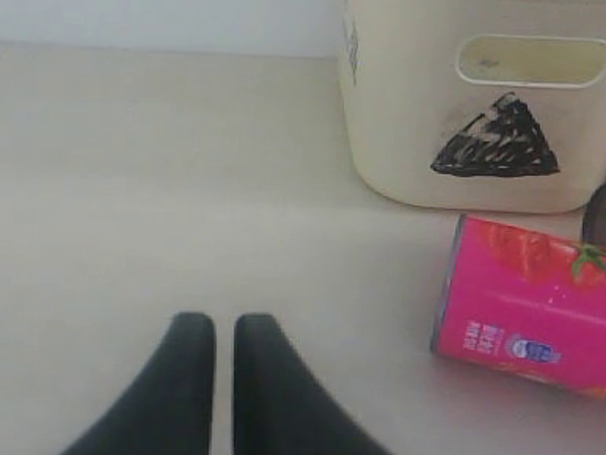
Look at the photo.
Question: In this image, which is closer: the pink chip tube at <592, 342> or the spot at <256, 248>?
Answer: the pink chip tube at <592, 342>

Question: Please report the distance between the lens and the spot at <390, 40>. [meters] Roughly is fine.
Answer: 0.44 m

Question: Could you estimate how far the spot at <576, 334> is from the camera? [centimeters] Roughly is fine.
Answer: 34 cm

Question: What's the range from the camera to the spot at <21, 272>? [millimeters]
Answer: 407 mm

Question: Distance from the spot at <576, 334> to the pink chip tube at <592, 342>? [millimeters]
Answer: 7 mm

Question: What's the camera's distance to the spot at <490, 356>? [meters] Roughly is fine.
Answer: 0.36 m

